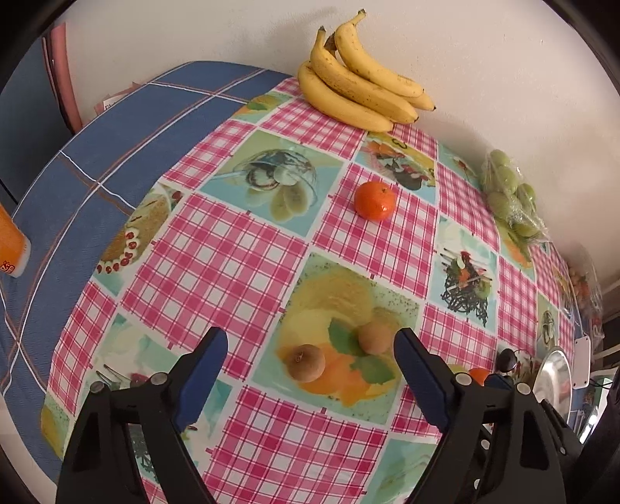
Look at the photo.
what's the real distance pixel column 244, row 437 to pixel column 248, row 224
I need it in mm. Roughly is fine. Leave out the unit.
172
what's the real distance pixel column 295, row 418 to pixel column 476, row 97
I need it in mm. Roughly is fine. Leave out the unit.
509
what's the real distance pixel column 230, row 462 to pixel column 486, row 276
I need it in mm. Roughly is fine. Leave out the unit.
331
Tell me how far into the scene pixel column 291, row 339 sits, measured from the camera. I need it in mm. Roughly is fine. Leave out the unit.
170
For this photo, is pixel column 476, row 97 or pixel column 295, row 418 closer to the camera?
pixel column 295, row 418
